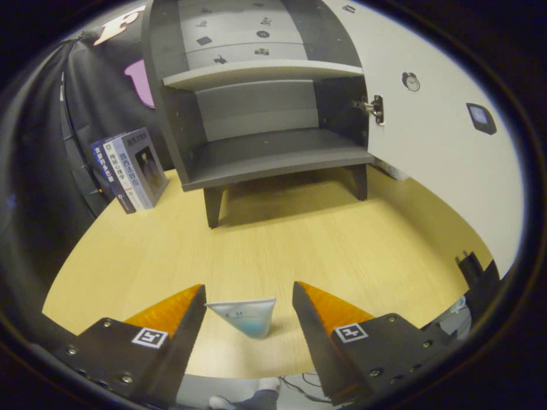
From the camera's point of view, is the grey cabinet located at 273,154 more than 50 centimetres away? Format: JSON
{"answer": false}
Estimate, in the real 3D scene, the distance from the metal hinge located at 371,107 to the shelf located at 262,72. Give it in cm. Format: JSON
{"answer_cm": 19.6}
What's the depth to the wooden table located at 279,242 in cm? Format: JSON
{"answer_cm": 30.4}
